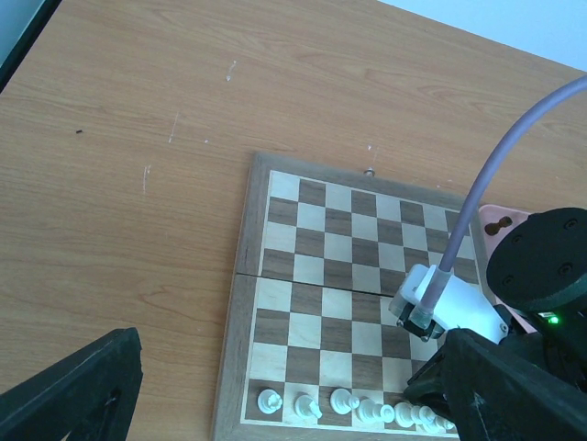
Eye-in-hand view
**Question:** Find a wooden chessboard. Give the pixel, then the depth in centimetres. It may not be in the frame, in which case answer "N/A".
**Answer:** (321, 241), 37.0cm

**Question:** Is point (144, 171) less than 29cm out from the lens? Reply YES or NO.
**Answer:** NO

**Question:** i need the depth for point (282, 244)
Tell me briefly.
**Answer:** 35.7cm or so.

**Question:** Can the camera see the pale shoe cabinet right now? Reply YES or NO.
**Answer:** NO

